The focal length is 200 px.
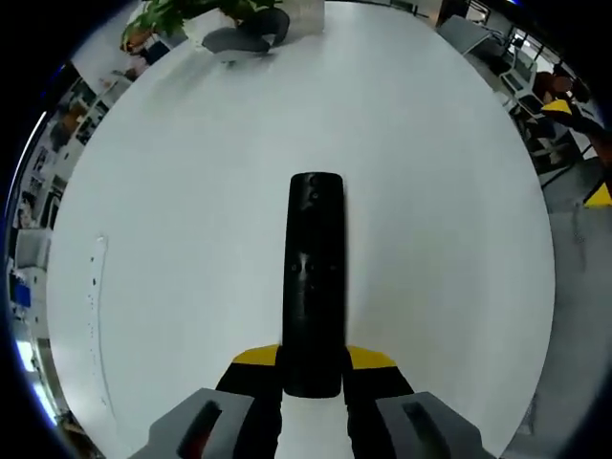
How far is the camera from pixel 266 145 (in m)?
0.169

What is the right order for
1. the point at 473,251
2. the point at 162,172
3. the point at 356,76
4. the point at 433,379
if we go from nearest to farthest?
the point at 433,379 → the point at 473,251 → the point at 162,172 → the point at 356,76

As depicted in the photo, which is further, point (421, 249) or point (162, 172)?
point (162, 172)

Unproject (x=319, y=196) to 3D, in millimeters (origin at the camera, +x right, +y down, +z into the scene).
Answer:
(2, -31, 127)

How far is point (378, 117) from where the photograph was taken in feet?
0.570

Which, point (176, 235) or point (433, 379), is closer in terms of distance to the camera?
point (433, 379)

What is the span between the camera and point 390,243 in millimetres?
145

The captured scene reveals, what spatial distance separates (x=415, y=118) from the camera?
0.174 meters

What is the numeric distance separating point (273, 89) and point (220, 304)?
0.800 feet

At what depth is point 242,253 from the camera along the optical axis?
0.147 m

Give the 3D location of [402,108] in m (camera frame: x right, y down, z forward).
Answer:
(0.098, -0.155, 0.177)

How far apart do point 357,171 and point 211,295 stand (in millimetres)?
155

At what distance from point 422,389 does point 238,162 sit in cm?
25.6

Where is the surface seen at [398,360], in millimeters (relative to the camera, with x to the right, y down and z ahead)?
(62, 87, 125)

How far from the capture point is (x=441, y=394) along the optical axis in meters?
0.113

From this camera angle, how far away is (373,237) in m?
0.146

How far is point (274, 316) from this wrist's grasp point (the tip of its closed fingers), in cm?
2.9

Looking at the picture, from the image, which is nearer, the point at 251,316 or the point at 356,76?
the point at 251,316

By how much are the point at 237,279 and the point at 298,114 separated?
0.557 feet

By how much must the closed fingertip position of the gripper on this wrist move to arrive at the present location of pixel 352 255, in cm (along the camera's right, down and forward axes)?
(2.9, -4.2, 2.0)

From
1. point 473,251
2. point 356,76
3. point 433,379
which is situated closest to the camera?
point 433,379

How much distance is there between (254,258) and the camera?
0.480 ft

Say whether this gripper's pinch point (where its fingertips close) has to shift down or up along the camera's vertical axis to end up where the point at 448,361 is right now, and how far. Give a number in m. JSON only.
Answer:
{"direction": "down", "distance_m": 0.047}

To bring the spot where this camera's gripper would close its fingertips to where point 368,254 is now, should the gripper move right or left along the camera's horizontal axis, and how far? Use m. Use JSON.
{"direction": "right", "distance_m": 0.041}

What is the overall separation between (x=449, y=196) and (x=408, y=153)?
0.055 meters

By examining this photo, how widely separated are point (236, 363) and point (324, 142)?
0.180 m

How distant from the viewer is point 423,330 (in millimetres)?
129
